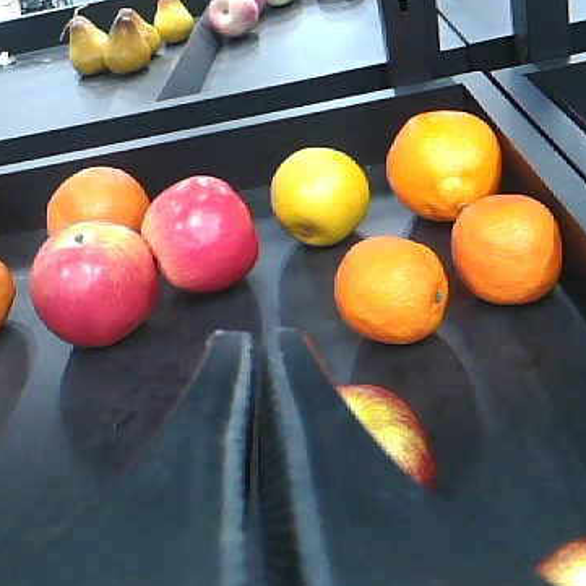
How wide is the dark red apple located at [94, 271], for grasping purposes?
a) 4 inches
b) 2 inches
a)

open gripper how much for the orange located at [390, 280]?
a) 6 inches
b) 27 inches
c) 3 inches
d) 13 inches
c)

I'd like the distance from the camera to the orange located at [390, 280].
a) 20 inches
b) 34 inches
a)

